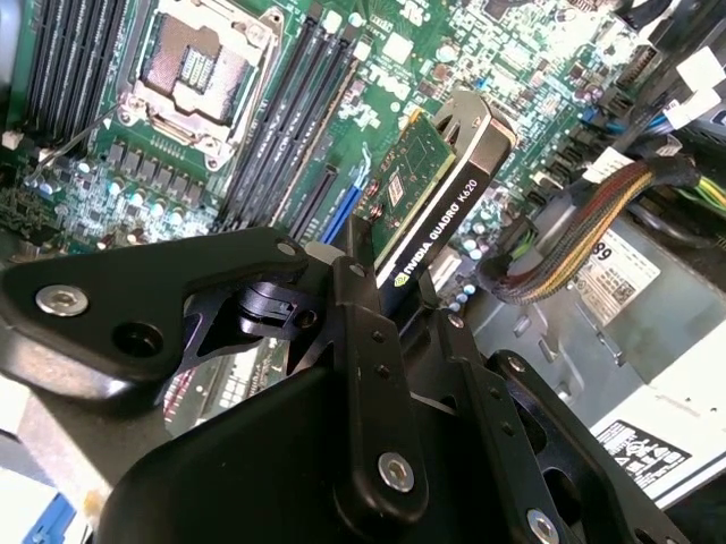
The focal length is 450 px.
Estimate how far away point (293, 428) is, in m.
0.071
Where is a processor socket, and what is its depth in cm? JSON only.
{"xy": [208, 56], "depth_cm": 25.3}
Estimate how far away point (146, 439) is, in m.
0.063
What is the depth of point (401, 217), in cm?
13.2
